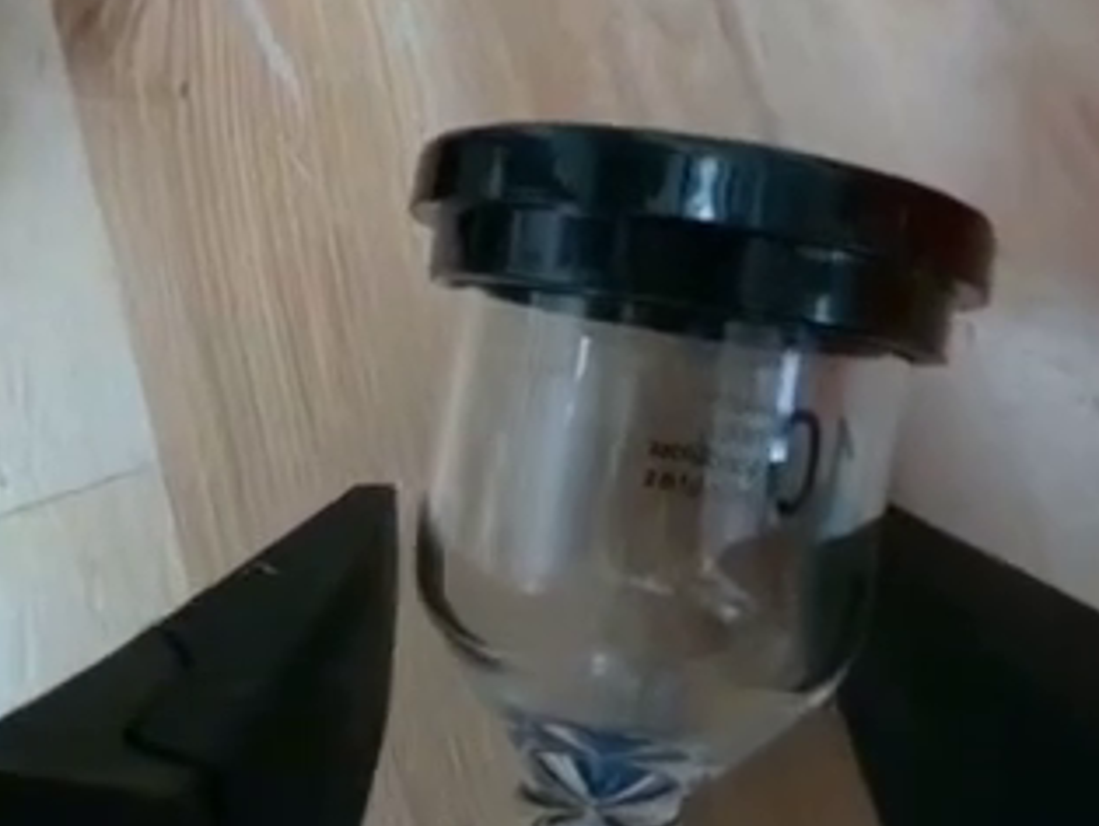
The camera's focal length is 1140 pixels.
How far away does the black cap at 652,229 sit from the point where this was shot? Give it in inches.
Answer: about 3.0 in
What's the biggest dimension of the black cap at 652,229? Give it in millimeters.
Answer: about 44 mm
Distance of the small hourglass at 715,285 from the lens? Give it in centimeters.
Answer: about 7.7 cm
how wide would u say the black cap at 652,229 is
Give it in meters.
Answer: about 0.013 m
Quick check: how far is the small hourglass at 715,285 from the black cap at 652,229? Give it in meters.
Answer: about 0.006 m
